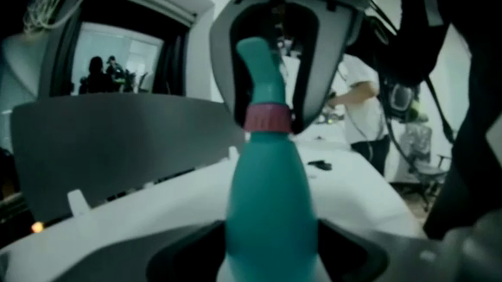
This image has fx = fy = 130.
What's the as-the-crow-flies distance from the teal spray bottle @ (270, 203) to the pink collar @ (268, 118)? Use a full sentence.
Answer:
The distance of the teal spray bottle @ (270, 203) from the pink collar @ (268, 118) is about 0.045 meters.
Determine the length of the pink collar @ (268, 118). Use a full sentence.
Answer:
Measured along its longest side, the pink collar @ (268, 118) is about 0.026 meters.
Is the width of the pink collar @ (268, 118) above 0.04 meters? Reply YES or NO.
Answer:
NO.
